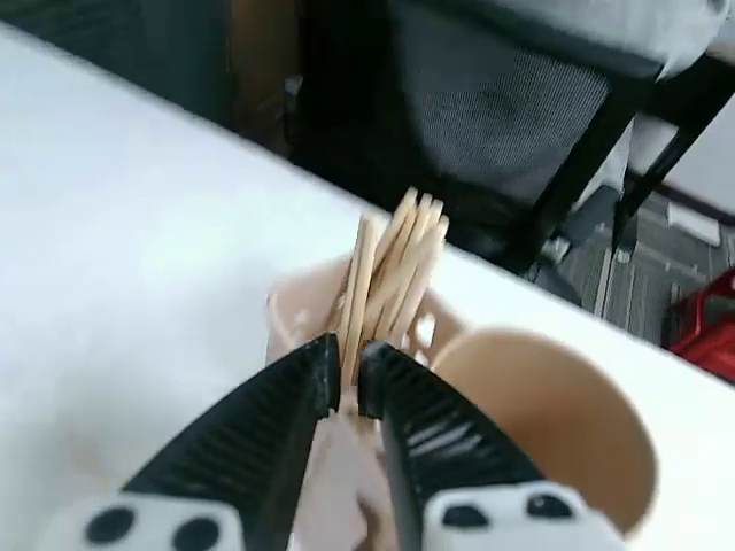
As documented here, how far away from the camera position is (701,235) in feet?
6.12

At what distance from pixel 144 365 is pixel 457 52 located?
451 millimetres

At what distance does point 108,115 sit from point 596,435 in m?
0.52

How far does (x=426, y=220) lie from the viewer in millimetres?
224

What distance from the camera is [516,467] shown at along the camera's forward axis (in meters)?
0.09

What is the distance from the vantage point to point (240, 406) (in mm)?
104

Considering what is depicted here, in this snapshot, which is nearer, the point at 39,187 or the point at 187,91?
the point at 39,187

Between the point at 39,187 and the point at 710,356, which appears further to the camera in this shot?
the point at 710,356

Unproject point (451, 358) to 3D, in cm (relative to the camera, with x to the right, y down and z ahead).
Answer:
(2.6, 2.9, 18.4)

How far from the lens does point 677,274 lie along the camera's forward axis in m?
1.70

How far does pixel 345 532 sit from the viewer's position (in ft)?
0.74

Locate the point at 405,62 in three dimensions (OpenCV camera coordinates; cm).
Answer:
(3.2, -25.8, 62.7)

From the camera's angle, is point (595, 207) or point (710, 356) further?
point (710, 356)

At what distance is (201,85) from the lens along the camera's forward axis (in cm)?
110.4

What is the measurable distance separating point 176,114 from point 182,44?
574 mm

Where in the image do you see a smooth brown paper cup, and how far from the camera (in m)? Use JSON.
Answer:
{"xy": [540, 402], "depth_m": 0.199}

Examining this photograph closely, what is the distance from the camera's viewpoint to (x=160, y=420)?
0.32m

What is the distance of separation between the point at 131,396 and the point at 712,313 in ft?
5.00
